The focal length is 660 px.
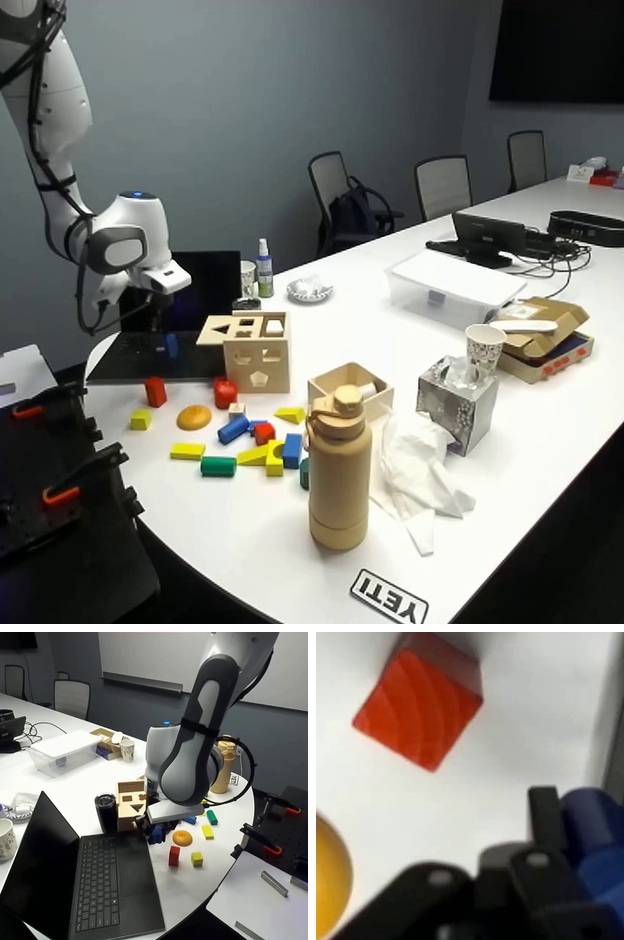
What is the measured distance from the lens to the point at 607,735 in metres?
0.254

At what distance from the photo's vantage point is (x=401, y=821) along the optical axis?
0.267 m

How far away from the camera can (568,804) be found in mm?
161

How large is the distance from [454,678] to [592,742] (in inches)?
3.30

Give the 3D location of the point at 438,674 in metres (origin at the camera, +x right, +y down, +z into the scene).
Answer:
(-0.009, -0.032, 0.188)

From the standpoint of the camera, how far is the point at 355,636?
0.784 ft

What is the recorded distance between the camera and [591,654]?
242mm

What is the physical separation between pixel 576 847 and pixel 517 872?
0.086 ft

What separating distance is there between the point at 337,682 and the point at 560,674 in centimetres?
8.3

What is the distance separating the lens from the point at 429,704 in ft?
0.626

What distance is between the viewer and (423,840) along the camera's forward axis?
270 mm

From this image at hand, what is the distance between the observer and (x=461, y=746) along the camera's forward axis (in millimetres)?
255

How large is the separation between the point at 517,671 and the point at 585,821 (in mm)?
106

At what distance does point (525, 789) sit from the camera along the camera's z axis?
0.860 feet

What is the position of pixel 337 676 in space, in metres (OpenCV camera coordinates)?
(-0.049, -0.041, 0.245)

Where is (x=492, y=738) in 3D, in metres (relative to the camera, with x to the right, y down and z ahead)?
(0.009, -0.019, 0.254)

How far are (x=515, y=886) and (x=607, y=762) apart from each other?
0.472 ft

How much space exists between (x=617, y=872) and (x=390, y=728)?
84 mm
